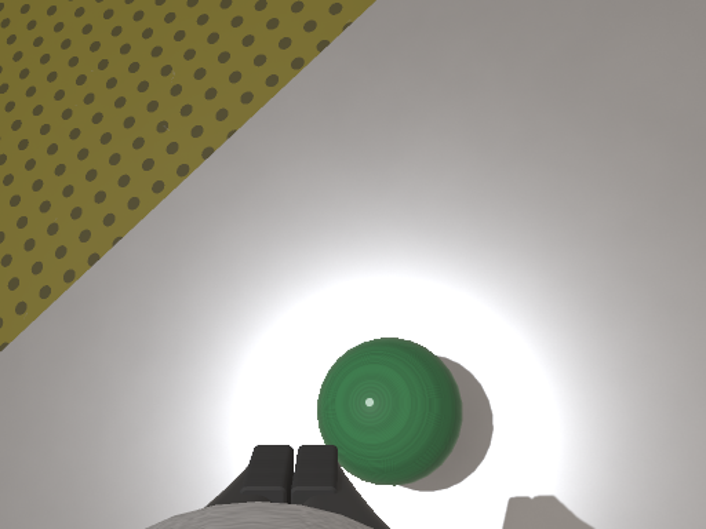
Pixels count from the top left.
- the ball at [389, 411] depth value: 9.1 inches
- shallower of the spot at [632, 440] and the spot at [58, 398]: the spot at [632, 440]
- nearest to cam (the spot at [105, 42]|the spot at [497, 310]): the spot at [497, 310]
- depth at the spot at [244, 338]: 12.6 inches
